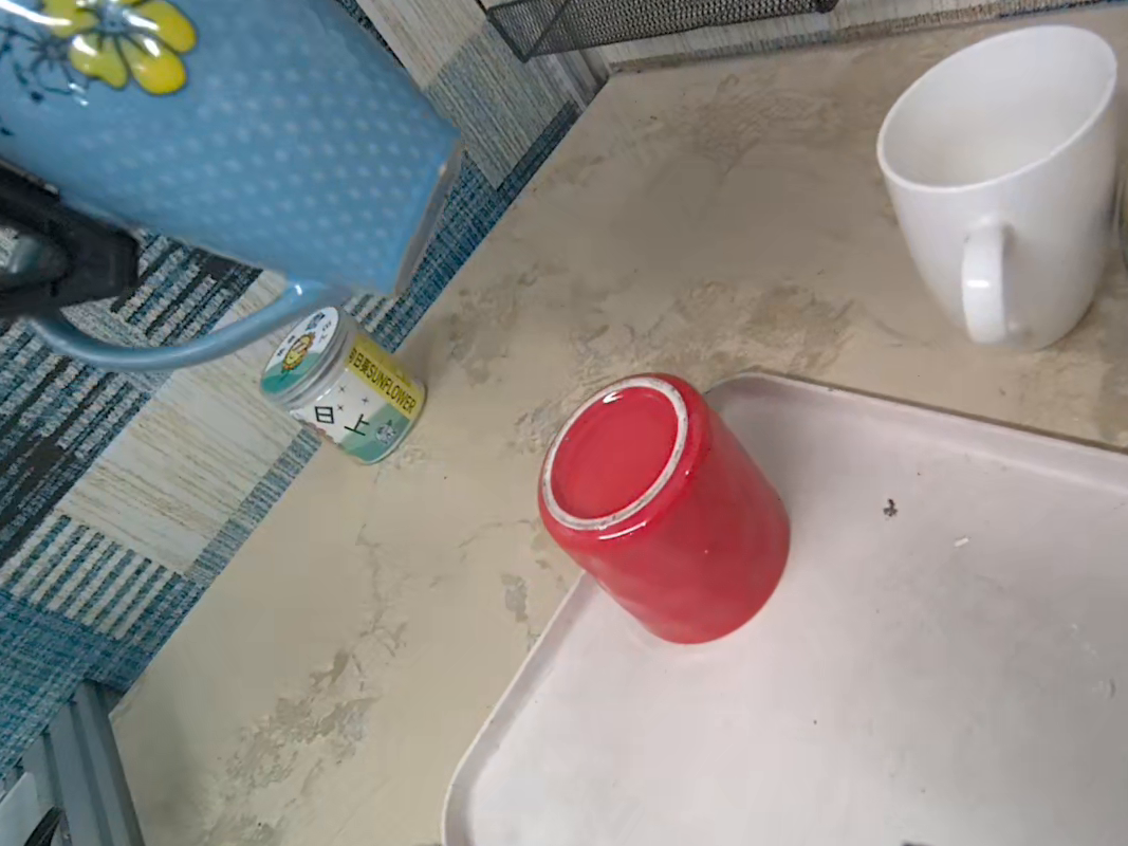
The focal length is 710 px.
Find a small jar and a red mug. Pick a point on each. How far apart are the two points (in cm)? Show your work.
Small jar: at (347, 398), depth: about 52.7 cm
Red mug: at (664, 512), depth: about 27.5 cm
Offset across the image: about 24.7 cm
Depth offset = 52.7 - 27.5 = 25.2 cm
Total distance = sqrt(offset across the image^2 + depth offset^2) = sqrt(24.7^2 + 25.2^2) = 35.3 cm
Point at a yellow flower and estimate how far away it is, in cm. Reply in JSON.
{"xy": [110, 36], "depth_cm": 16.6}
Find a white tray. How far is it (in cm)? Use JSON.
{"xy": [1095, 743], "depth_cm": 23.5}
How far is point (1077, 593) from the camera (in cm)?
26.2
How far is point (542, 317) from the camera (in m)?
0.555
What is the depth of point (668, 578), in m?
0.295
